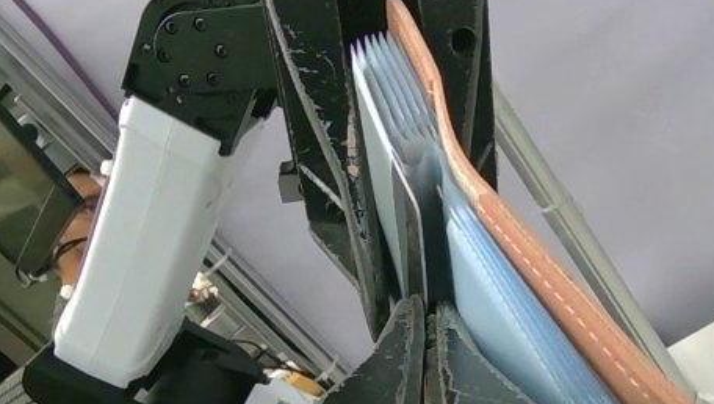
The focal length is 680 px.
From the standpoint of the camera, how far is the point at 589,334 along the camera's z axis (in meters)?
0.103

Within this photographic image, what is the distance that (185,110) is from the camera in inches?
12.76

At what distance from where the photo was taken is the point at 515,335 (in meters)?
0.110

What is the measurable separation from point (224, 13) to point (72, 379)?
23.4 cm

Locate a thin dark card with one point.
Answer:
[412,224]

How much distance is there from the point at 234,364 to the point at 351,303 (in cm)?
31.5

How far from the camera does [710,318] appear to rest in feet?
2.222

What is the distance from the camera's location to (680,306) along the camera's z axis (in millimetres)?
680

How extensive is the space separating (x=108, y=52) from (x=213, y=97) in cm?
43.9

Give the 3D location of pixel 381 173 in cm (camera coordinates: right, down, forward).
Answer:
(0.6, -0.7, 16.0)

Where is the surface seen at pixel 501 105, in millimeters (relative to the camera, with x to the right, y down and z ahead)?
(99, -65, 453)

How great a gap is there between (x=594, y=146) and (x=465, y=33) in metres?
0.481

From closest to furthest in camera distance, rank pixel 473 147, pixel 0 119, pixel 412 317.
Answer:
1. pixel 412 317
2. pixel 473 147
3. pixel 0 119

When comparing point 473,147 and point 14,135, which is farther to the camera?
point 14,135

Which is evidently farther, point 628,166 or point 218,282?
point 218,282

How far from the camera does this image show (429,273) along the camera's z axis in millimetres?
139

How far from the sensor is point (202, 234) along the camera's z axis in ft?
1.208

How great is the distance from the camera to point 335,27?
19.7 cm
